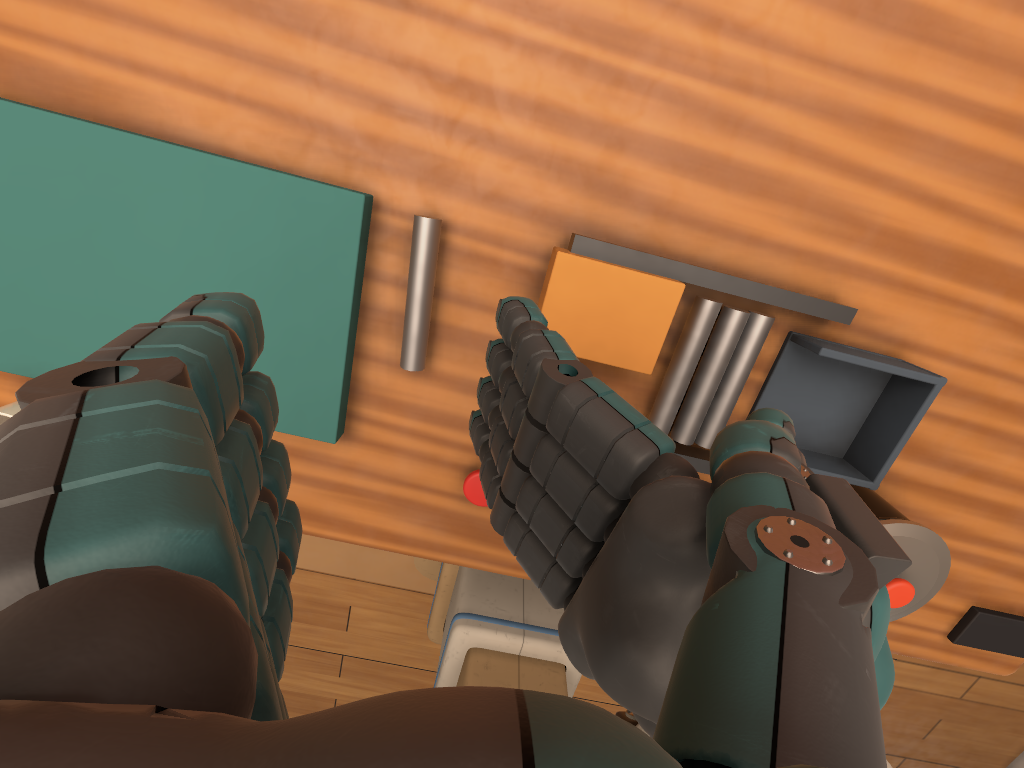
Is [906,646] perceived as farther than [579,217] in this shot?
Yes

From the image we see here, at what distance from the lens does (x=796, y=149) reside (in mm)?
412

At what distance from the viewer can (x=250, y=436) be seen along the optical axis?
0.129 m

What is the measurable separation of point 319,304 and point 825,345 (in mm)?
488

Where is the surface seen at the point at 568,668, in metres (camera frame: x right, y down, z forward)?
(0.102, 0.514, 0.827)

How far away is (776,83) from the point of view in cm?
39.4

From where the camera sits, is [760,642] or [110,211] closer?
[760,642]

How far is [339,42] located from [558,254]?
257mm

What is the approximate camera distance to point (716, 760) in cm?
6.8

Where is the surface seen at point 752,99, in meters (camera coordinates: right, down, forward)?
(0.209, -0.248, 0.398)

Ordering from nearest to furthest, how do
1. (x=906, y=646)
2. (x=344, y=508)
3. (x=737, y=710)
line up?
(x=737, y=710)
(x=344, y=508)
(x=906, y=646)

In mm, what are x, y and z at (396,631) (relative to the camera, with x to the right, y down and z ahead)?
(-433, 928, 1714)

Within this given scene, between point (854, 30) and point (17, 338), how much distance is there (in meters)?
0.822

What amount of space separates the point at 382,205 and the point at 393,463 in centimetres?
28.4

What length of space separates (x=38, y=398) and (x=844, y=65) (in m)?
0.550

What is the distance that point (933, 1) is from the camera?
0.371m

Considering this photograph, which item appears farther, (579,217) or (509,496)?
(579,217)

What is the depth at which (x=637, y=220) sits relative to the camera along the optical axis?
1.431ft

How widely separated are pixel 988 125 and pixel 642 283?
13.13 inches

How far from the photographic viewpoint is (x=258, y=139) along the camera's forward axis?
41.5cm

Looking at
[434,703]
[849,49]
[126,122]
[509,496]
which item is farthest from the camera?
[126,122]

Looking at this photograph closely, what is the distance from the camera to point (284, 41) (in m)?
0.387

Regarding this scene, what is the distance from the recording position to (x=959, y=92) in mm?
394
